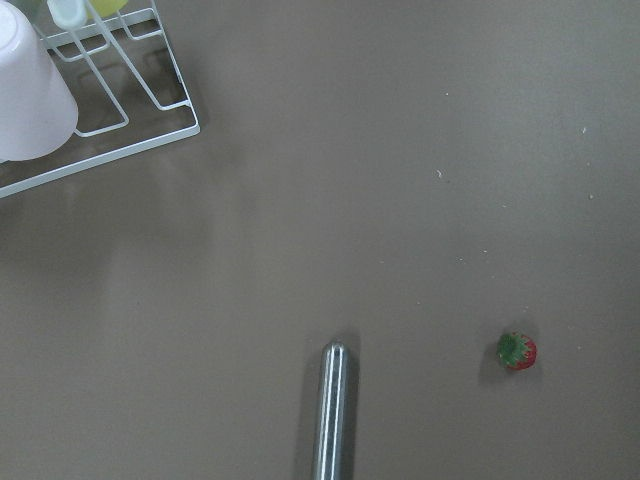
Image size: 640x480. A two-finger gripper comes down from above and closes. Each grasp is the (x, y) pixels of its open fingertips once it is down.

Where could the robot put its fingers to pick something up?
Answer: [[509, 321], [515, 381]]

